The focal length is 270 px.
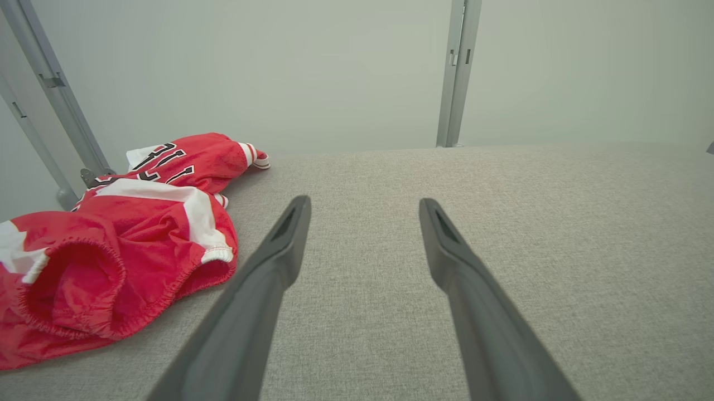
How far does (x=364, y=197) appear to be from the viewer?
1.069 feet

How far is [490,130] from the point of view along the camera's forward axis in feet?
2.48

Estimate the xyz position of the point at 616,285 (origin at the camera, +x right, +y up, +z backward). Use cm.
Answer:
(21.5, -7.7, -21.4)

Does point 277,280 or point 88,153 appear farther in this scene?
point 88,153

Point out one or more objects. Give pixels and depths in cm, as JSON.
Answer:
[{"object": "garment", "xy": [111, 250], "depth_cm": 18.2}]

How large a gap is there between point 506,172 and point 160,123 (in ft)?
2.25

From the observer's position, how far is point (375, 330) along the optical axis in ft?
0.64

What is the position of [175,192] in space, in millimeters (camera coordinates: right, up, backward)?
(-173, 0, -257)

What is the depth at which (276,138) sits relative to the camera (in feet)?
2.16

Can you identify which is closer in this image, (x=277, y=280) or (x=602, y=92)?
(x=277, y=280)

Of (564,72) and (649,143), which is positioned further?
(564,72)

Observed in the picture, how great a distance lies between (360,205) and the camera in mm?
314

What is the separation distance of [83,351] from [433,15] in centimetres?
74.4

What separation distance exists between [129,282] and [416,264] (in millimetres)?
233

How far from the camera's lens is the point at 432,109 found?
27.79 inches

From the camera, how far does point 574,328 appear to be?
0.623 feet

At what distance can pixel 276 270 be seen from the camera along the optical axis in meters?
0.08

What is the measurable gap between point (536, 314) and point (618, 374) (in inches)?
2.22
